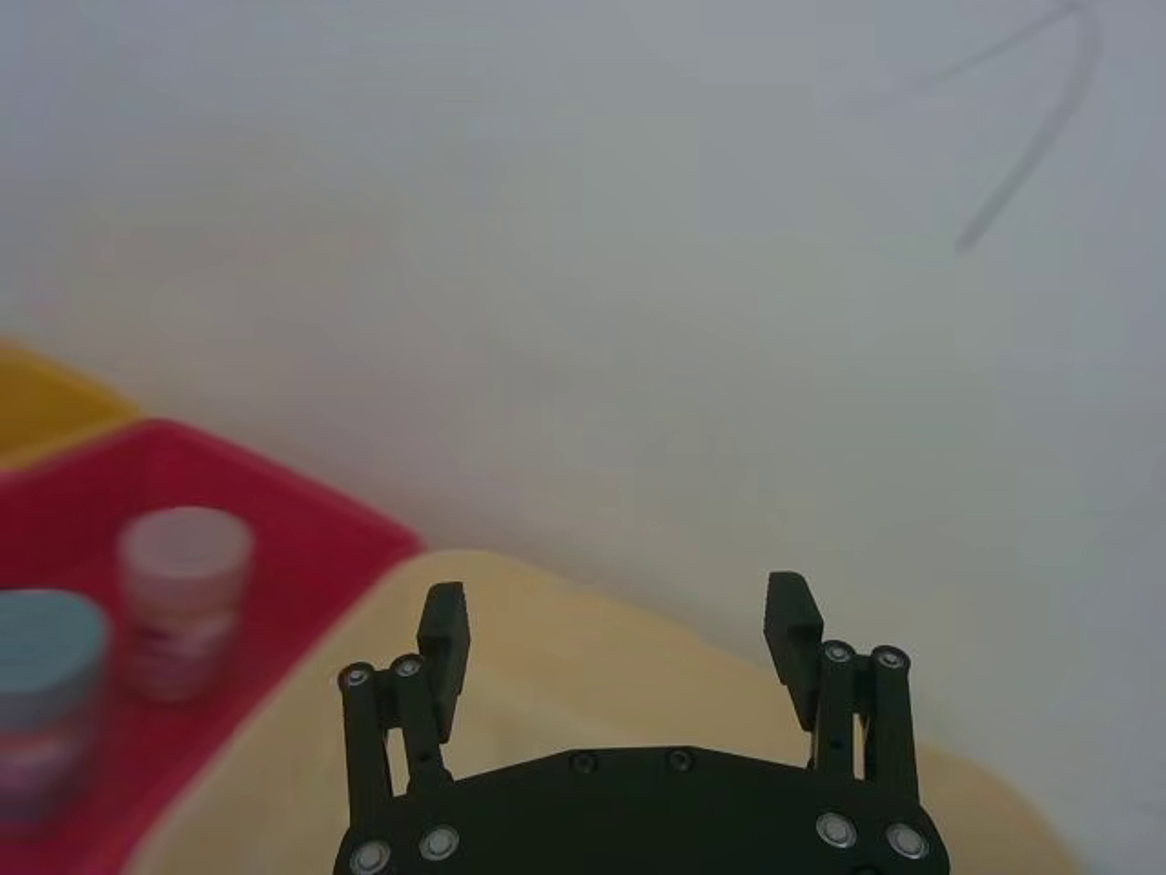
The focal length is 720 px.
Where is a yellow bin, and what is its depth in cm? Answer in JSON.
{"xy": [55, 409], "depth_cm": 40.2}
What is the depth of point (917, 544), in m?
0.379
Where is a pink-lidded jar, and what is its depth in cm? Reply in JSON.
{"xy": [184, 555], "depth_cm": 29.9}
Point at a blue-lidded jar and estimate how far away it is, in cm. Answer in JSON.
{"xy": [55, 633], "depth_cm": 24.4}
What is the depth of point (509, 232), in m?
0.369
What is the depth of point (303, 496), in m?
0.371
